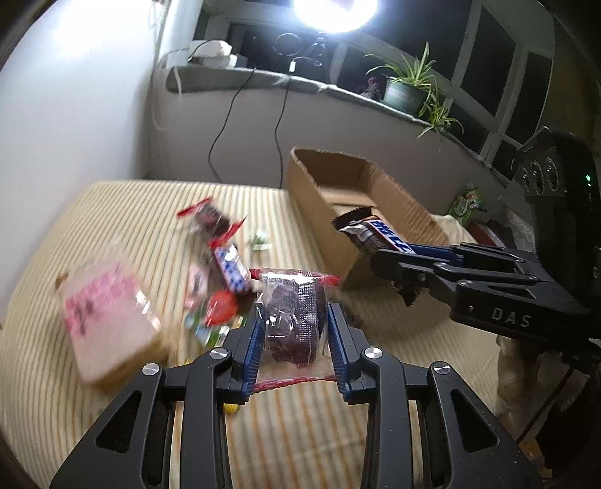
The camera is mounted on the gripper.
Along the camera's viewing axis, point (299, 448) is 11.7cm out.
Weighing point (265, 64) against point (339, 309) for camera distance, the nearer is point (339, 309).
The range from the camera to point (187, 168) is 59.3cm.
Compared with point (123, 350), point (169, 138) is farther from the lens by 41.5cm.
Between point (123, 350) and point (299, 448), the distance is 13.7cm.
Point (250, 259) appears at a camera distance of 24.6cm.
The distance from point (169, 138) to point (265, 64) is 91.1cm.
The distance of point (187, 168) from point (250, 259) is about 50.4cm.
